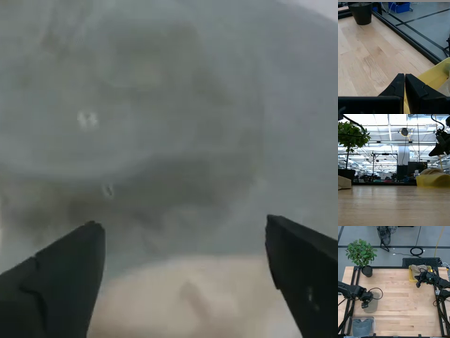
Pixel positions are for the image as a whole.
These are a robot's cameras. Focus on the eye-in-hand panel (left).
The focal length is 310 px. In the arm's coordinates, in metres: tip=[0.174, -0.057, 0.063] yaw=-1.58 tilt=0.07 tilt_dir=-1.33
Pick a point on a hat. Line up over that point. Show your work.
Hat: at (171, 141)
Going straight down, the gripper lands at: (163, 165)
Offset right in the image: about 0.004 m
Offset up in the image: about 0.014 m
Image right, in the arm's axes = (cos(yaw), sin(yaw)) = (cos(-1.58), sin(-1.58)) = (-0.009, -1.000)
Image up, in the arm's axes = (-sin(yaw), cos(yaw)) = (1.000, -0.009)
Move = offset right * image right + offset up * image up = 0.004 * (-0.009, -1.000) + 0.014 * (1.000, -0.009) = (0.014, -0.004) m
New position = tip + move = (0.174, -0.057) + (0.014, -0.004) = (0.188, -0.061) m
Length of the move = sqrt(0.014^2 + (-0.004)^2) = 0.015 m
Lined up before moving (within 0.02 m)? 0.015 < 0.02, so yes
